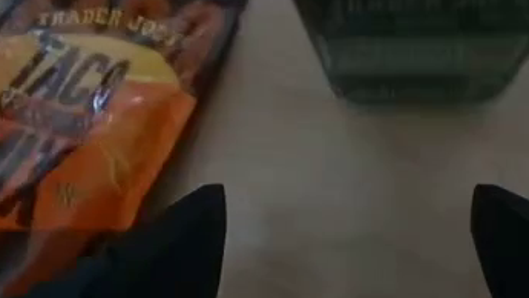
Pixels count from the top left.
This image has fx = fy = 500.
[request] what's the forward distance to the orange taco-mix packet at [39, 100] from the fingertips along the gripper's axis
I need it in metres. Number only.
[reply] 0.03
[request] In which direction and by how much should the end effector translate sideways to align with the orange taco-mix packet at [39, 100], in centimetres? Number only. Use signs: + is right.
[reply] -8
